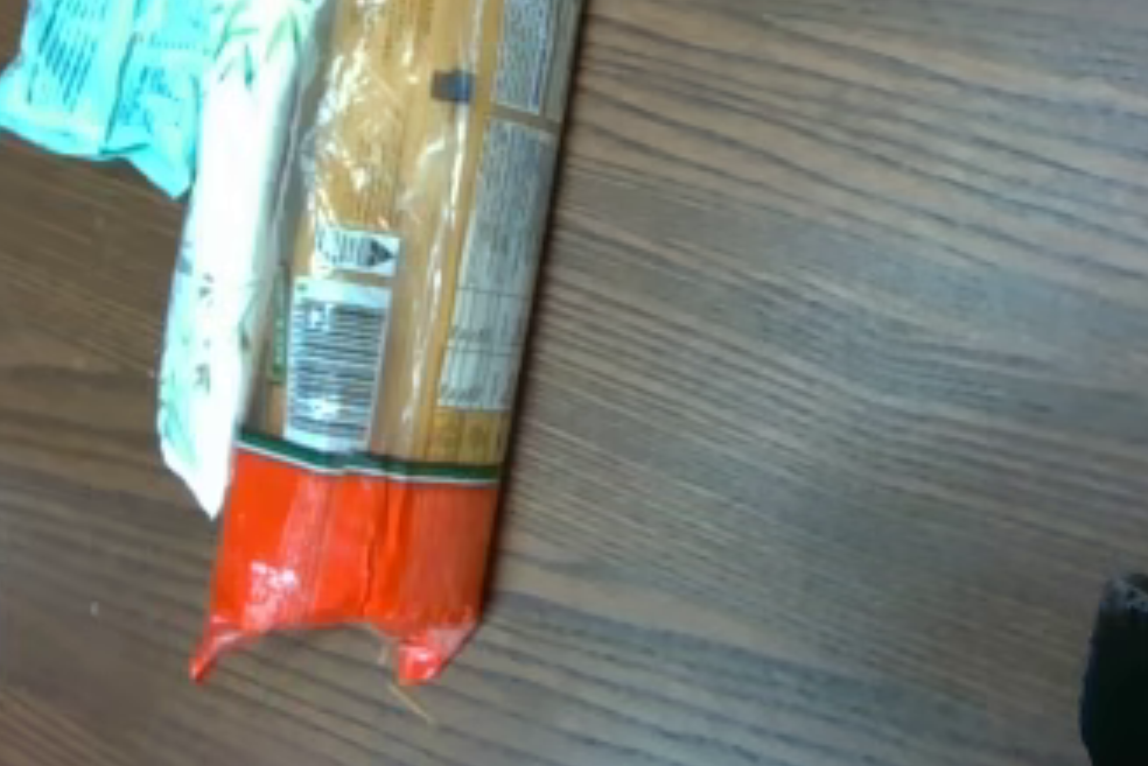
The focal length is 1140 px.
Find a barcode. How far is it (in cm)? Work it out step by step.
Location: (341, 309)
Edge pixels: (325, 450), (342, 283)
Size in pixels = sqrt((342 - 325)**2 + (450 - 283)**2) = 168 px
Physical size ~ 4.4 cm
Distance from the camera = focal length * physical size / size in pixels = 1140 * 4.4 / 168 = 29.9 cm
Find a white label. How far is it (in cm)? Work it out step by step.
Location: (519, 148)
Edge pixels: (472, 408), (526, 127)
Size in pixels = sqrt((526 - 472)**2 + (408 - 127)**2) = 286 px
Physical size ~ 8.1 cm
Distance from the camera = focal length * physical size / size in pixels = 1140 * 8.1 / 286 = 32.3 cm
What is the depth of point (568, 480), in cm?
33.2
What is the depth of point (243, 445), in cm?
30.8
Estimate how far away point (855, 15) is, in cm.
31.6
